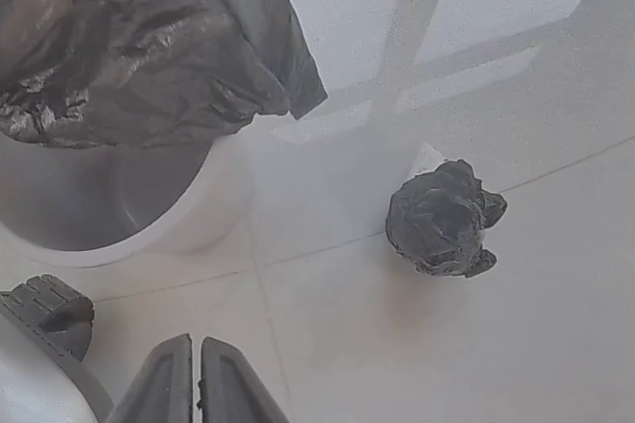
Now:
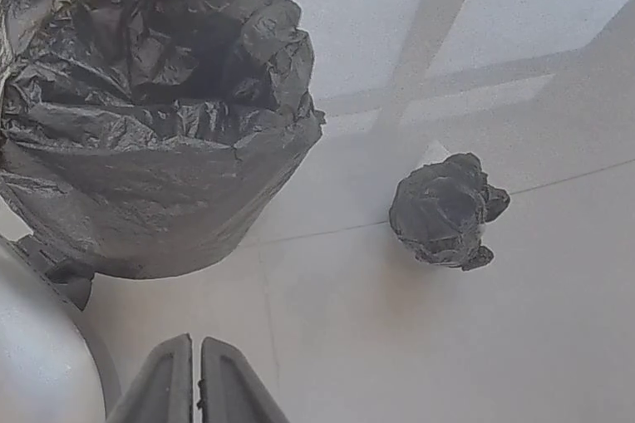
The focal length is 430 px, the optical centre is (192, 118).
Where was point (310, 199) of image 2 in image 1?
[304, 214]
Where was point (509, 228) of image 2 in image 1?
[511, 222]
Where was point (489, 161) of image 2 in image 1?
[482, 160]
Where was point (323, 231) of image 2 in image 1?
[321, 246]
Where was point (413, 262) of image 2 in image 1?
[414, 273]
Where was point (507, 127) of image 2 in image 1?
[499, 119]
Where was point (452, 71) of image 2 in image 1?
[438, 67]
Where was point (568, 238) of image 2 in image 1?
[572, 225]
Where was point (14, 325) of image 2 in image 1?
[11, 384]
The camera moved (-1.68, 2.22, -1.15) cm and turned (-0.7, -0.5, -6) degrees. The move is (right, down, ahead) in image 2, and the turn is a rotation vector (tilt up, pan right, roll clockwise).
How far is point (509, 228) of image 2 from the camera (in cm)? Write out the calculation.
Match in image 1: (511, 222)
Lens distortion: too large to triangulate
Depth by eye ≈ 40.5 cm
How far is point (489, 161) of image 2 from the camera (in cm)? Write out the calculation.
Match in image 1: (482, 160)
Lens distortion: too large to triangulate
Depth by eye ≈ 43.6 cm
